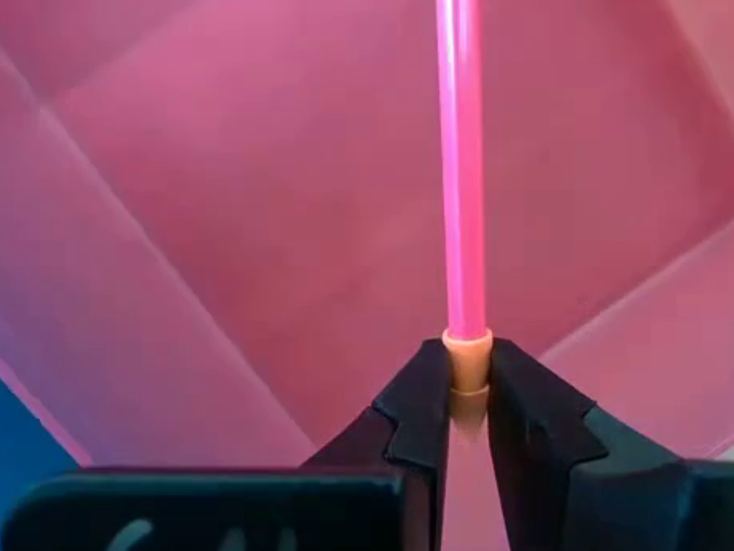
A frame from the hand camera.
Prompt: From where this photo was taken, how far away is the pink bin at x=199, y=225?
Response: Close to 6.3 inches.

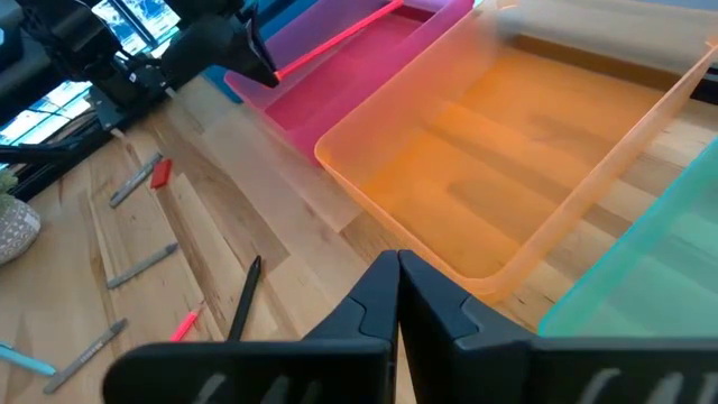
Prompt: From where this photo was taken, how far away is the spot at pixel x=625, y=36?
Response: Close to 11.8 inches.

